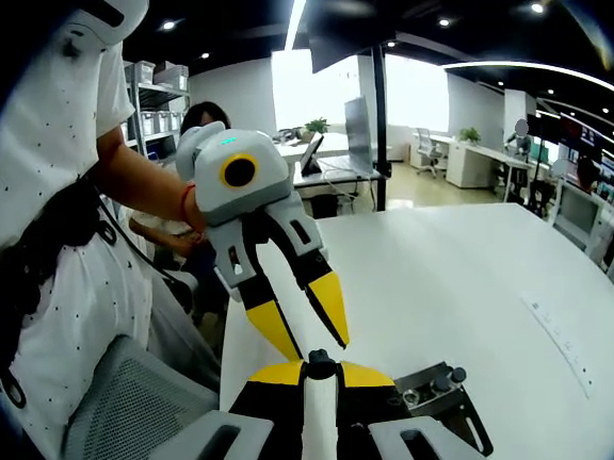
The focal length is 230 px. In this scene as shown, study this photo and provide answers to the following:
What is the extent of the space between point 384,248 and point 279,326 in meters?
0.425

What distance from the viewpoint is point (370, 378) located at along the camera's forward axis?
7.9 centimetres

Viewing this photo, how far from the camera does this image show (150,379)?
0.169 metres

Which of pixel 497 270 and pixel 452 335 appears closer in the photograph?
pixel 452 335

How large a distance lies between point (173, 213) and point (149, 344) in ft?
0.582

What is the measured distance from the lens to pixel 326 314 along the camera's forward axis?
14.3 centimetres

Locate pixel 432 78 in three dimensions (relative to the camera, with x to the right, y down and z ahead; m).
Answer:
(2.848, -3.681, 3.801)

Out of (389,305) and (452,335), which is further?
(389,305)

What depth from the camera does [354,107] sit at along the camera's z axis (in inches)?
29.12

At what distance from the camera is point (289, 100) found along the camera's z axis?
4001 millimetres

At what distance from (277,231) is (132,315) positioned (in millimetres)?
206

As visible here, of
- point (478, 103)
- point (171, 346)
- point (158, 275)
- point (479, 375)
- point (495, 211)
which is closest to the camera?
point (479, 375)

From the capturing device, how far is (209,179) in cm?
14.7

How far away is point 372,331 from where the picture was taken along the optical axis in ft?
1.016

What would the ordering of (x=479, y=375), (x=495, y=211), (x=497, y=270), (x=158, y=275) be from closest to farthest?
(x=479, y=375)
(x=158, y=275)
(x=497, y=270)
(x=495, y=211)

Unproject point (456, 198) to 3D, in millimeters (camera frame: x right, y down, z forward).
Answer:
(2364, -558, 2996)

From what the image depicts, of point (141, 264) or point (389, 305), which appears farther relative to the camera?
point (389, 305)

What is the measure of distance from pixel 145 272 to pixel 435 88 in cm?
595.3

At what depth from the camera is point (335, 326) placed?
0.141 m

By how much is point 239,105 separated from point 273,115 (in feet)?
2.456

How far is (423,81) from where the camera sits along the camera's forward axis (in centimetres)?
386.3

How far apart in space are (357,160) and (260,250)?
1.688 ft

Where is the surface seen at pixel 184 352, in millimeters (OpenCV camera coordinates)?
(-214, 205, 304)
